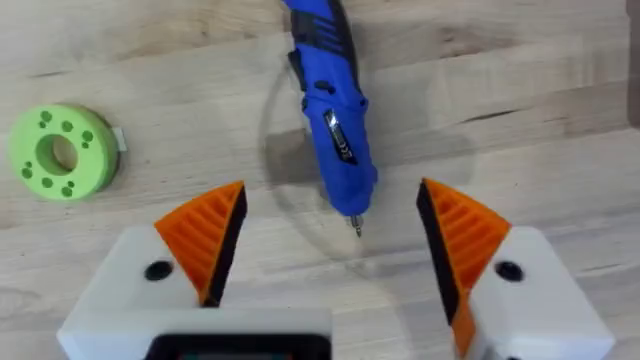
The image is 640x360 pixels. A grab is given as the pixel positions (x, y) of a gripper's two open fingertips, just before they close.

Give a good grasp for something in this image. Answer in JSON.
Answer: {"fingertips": [[50, 94], [69, 149]]}

